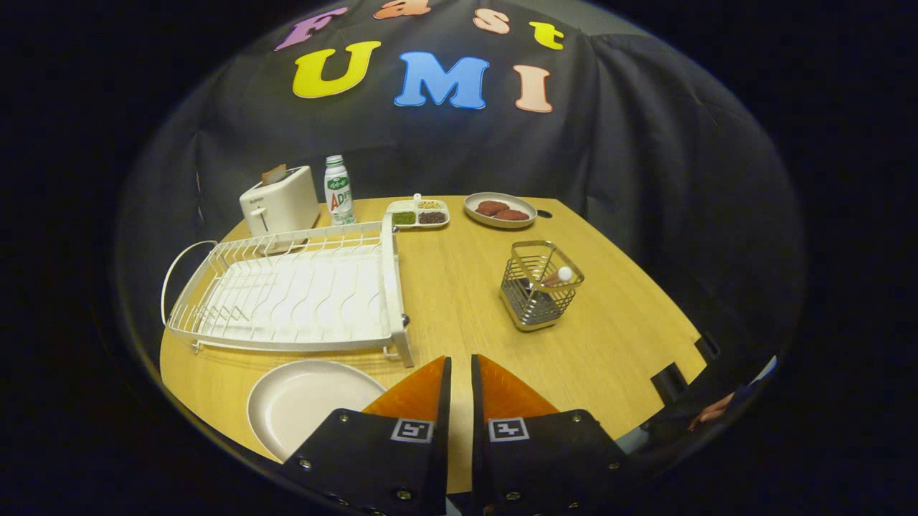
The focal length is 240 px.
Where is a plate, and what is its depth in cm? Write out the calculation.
Position in the image: (518, 205)
Edges: (464, 204), (535, 216)
Apparent size = √((535 - 464)² + (216 - 204)²) = 72 px
Physical size ≈ 19.5 cm
Distance from the camera = focal length × physical size / apparent size = 240 × 19.5 / 72 = 65.0 cm
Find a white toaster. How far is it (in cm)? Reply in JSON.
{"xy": [278, 205], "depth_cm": 32.3}
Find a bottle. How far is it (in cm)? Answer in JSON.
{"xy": [339, 201], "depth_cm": 41.3}
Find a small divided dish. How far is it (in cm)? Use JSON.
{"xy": [419, 208], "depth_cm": 58.9}
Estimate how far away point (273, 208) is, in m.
0.32
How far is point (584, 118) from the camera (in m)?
0.76
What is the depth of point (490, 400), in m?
0.09
